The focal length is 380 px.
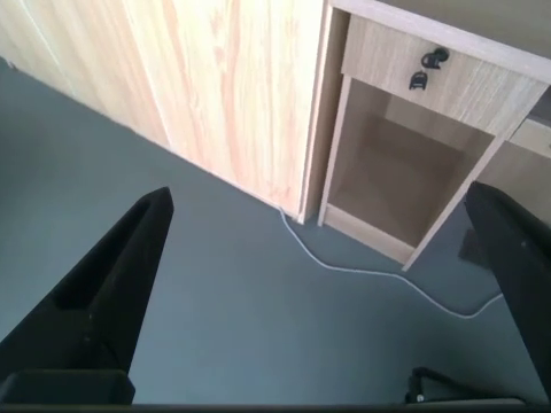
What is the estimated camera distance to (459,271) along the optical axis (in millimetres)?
1105

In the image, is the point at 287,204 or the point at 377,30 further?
the point at 287,204

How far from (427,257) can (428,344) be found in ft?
0.844

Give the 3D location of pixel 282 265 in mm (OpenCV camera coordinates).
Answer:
(24, 179, 1125)

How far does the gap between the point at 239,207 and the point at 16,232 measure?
0.688m

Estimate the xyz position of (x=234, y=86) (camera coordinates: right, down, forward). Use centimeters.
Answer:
(-8.7, -25.7, 82.5)

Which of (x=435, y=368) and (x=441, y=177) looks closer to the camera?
(x=435, y=368)

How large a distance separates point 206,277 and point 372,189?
1.799 ft

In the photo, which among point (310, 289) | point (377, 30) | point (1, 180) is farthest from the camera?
point (1, 180)

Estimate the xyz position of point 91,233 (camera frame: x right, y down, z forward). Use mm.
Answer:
(-567, 85, 1175)

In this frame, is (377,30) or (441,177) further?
(441,177)

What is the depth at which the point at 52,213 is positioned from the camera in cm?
120.8

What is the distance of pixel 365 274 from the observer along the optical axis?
1.109 m

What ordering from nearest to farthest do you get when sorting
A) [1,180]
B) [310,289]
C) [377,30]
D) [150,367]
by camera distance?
1. [377,30]
2. [150,367]
3. [310,289]
4. [1,180]

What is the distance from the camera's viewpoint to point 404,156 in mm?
1163

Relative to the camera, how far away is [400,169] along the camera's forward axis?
3.740 feet

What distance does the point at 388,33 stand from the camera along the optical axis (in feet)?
1.890

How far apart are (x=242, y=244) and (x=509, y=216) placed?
42.40 inches

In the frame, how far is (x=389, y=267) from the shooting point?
111.8 cm

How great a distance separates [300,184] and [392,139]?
0.411 metres

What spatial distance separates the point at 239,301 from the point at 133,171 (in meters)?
0.596

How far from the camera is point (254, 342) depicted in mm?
1010

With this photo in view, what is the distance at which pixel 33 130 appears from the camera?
1.406 metres
